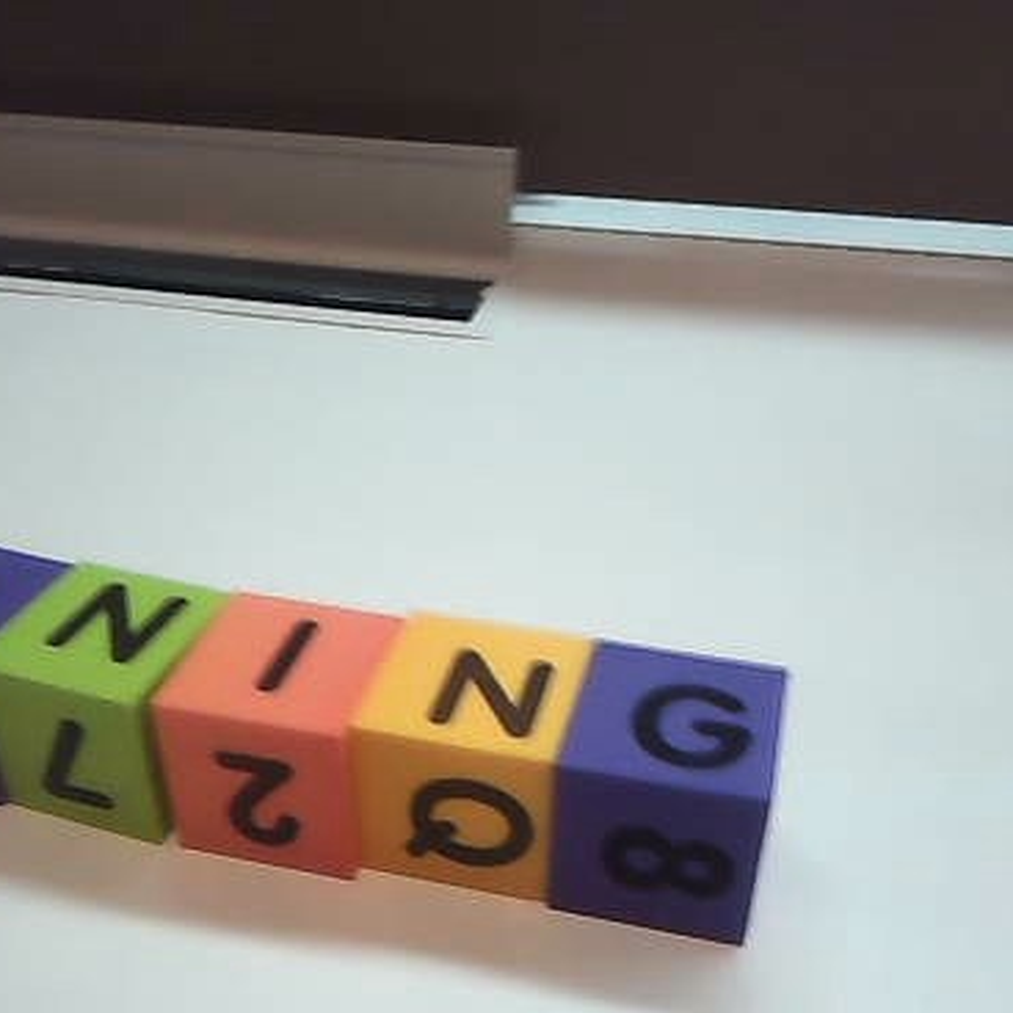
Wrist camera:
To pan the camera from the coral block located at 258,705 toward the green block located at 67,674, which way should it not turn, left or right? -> right
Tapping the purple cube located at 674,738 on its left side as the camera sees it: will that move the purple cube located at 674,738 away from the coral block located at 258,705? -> yes
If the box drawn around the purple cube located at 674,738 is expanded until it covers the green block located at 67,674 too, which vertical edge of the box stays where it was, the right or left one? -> right
